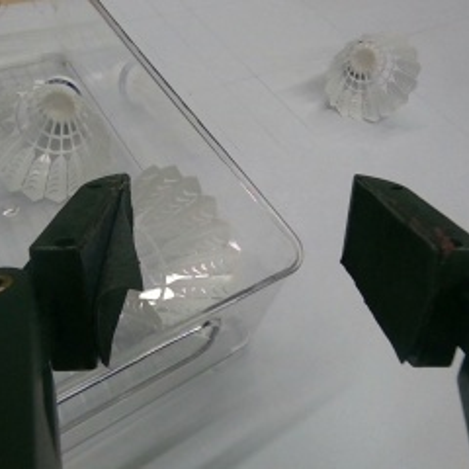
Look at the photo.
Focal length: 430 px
Input: How broad is the white plastic shuttlecock seen at [376, 67]? Round it.
Output: 6 cm
